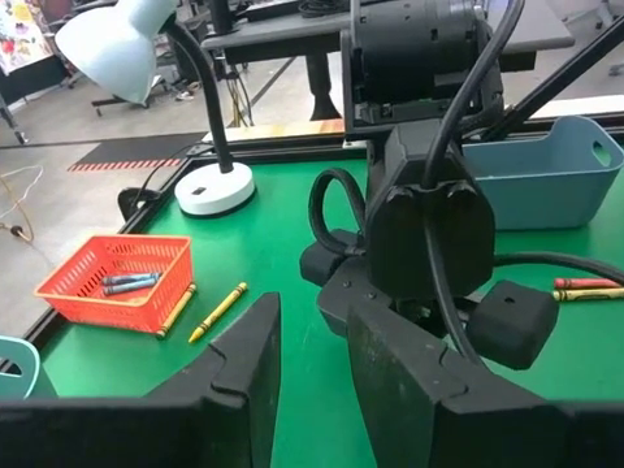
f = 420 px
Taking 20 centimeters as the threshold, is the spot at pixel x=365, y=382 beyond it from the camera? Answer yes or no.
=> no
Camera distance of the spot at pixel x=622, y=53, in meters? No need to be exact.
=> 3.12 meters
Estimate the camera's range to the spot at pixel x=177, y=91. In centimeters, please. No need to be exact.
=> 422 centimeters
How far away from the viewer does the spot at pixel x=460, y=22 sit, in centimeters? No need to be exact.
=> 22 centimeters
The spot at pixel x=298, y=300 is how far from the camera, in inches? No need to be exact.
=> 18 inches
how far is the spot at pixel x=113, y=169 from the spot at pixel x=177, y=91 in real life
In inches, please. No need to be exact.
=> 63 inches
